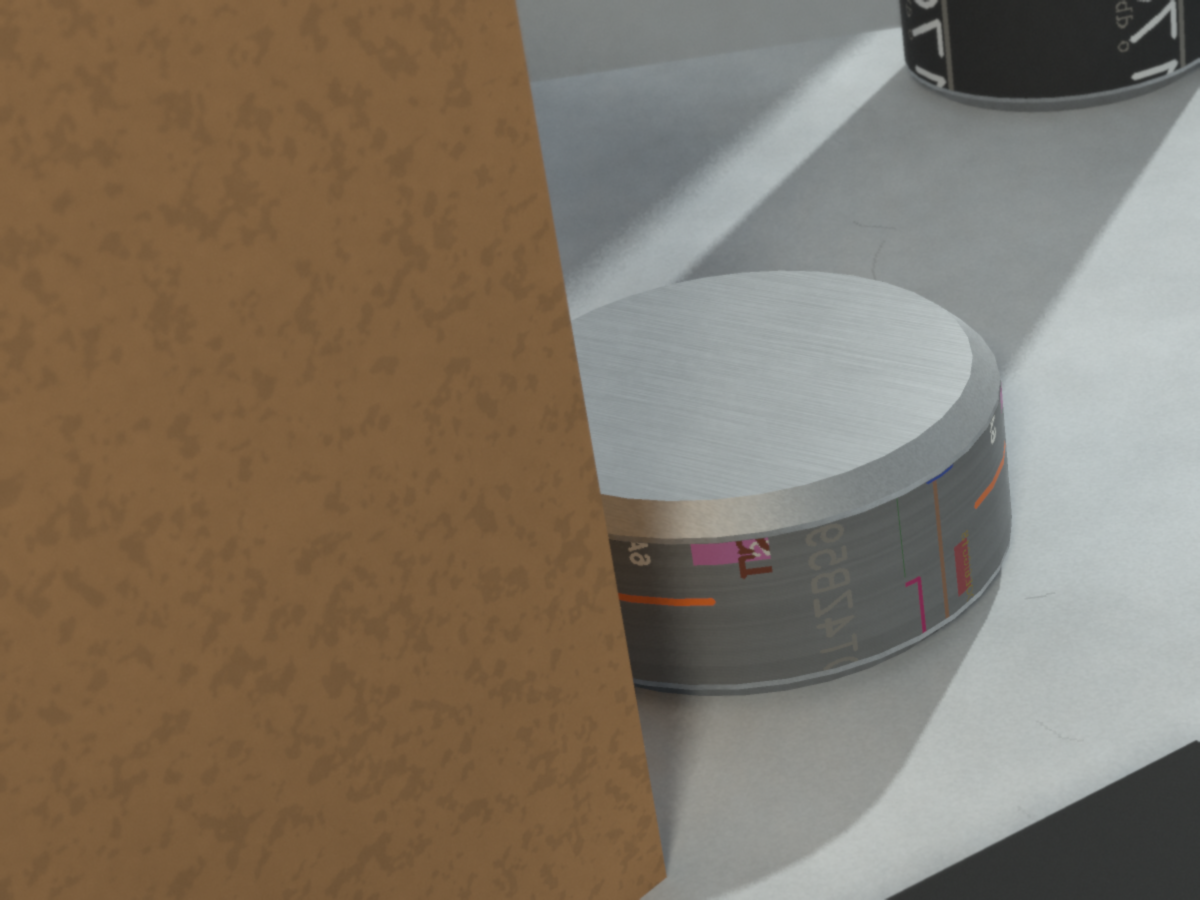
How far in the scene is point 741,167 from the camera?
0.553m

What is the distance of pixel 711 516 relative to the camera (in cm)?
35.4

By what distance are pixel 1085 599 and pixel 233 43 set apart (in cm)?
18.6

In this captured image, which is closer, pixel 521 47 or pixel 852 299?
pixel 521 47

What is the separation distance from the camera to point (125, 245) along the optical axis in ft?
0.804

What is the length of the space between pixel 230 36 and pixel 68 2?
2.0 cm

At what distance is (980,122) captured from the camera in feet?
1.821

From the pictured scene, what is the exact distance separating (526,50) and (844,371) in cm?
45.8

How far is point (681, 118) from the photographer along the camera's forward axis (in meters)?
0.585

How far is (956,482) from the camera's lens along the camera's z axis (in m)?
0.365

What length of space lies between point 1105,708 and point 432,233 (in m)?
0.138

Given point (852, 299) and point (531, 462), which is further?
point (852, 299)

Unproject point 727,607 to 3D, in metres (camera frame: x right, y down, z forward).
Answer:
(0.019, 0.023, 0.359)

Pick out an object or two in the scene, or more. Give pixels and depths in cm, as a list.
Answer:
- can [791,475]: 35.7 cm

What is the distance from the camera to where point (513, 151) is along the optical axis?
11.06 inches

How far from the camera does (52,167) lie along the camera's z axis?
237 millimetres

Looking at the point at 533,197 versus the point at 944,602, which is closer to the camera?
the point at 533,197

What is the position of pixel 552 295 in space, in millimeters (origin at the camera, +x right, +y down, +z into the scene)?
(-6, -19, 291)
